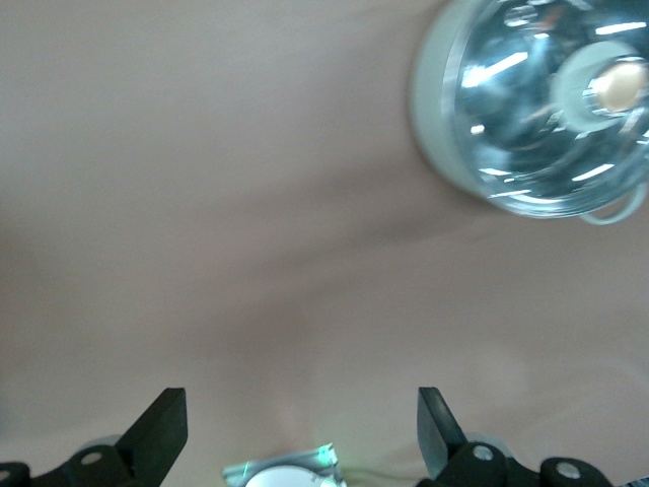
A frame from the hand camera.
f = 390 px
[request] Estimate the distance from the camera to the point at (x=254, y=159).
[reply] The camera is 48.6 cm from the point at (x=254, y=159).
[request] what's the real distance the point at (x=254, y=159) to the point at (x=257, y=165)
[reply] Somewhere around 0.8 cm.
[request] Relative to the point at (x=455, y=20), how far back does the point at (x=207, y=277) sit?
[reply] 19.8 cm.
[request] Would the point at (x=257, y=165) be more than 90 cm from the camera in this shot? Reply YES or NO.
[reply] NO
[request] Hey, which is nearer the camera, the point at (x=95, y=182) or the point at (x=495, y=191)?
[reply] The point at (x=495, y=191) is closer to the camera.
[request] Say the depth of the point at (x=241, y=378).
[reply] Close to 60.0 cm.
